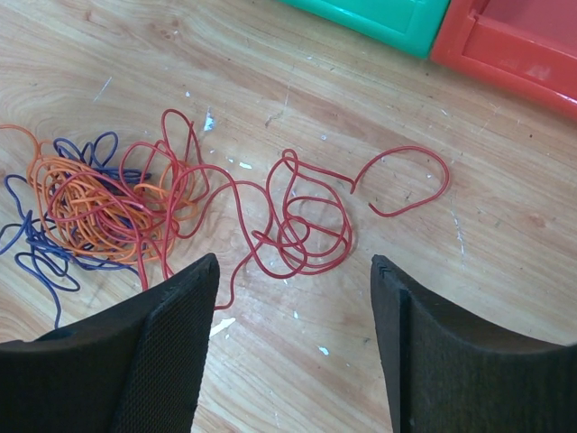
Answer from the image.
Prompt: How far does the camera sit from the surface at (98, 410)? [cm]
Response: Somewhere near 6.7 cm.

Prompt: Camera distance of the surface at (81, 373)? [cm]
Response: Somewhere near 6.2 cm.

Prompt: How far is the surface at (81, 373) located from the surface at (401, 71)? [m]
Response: Straight line: 0.235 m.

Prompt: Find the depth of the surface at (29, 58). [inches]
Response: The surface at (29, 58) sits about 12.6 in away.

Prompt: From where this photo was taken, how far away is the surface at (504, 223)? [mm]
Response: Roughly 211 mm from the viewpoint.

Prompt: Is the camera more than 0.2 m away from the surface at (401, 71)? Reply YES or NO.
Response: YES.

